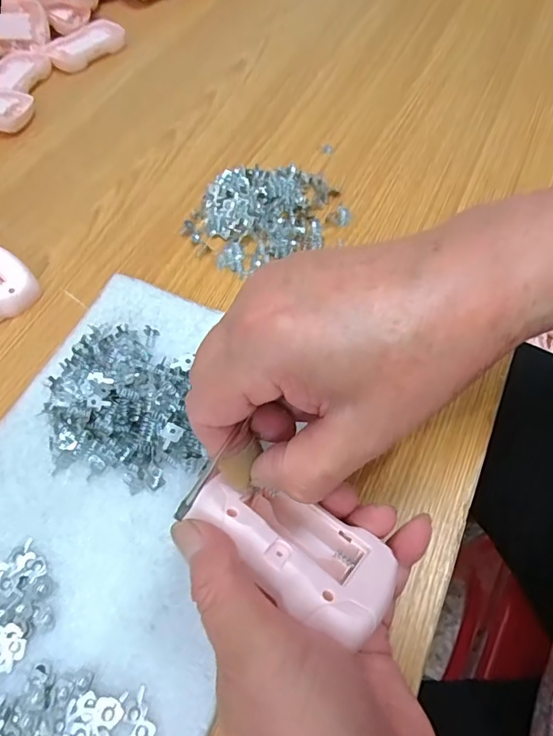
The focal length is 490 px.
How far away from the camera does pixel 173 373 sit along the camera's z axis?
287mm

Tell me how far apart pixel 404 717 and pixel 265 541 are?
7.9 centimetres

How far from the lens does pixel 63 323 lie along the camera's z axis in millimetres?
354

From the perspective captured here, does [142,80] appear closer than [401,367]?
No

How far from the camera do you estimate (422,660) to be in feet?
0.74

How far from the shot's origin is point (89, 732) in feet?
0.69

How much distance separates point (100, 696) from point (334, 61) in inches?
23.01

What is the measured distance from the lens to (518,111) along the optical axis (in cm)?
46.0

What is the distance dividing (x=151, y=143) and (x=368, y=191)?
0.705 feet

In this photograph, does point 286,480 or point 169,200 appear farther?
point 169,200

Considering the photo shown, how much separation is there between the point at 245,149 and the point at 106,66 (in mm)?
241

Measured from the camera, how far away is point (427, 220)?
15.13 inches

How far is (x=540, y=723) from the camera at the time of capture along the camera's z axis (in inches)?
11.07

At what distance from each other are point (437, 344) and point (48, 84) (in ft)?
1.89

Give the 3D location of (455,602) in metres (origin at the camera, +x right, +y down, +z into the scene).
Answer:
(0.332, 0.438, 0.916)

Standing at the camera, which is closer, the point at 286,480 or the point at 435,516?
the point at 286,480

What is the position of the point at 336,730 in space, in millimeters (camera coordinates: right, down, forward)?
(17, 105, 142)

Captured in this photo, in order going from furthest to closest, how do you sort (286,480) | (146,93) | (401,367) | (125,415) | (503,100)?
(146,93), (503,100), (125,415), (286,480), (401,367)

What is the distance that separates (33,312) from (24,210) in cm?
11.7

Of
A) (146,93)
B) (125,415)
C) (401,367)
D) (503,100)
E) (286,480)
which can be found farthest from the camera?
(146,93)

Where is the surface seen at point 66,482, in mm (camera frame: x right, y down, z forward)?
(-117, 64, 275)

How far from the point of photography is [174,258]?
379mm

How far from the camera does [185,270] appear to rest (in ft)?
1.22
